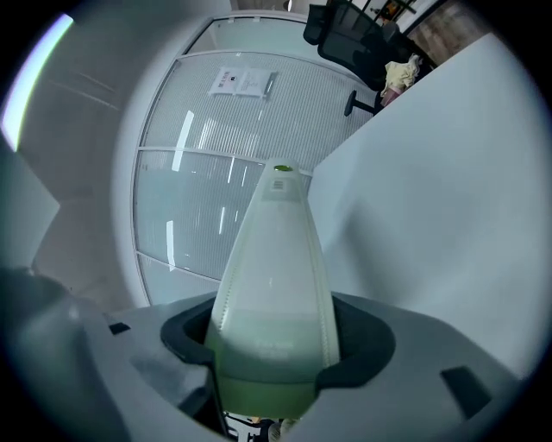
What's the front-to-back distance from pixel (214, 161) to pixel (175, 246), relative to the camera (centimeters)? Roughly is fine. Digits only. 15
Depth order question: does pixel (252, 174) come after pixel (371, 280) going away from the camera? Yes.
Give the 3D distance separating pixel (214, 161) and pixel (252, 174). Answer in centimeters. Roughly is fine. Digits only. 31
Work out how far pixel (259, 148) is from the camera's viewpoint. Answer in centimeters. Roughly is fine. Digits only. 85
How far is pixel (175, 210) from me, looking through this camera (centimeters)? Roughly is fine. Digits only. 94
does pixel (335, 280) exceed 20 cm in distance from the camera Yes.
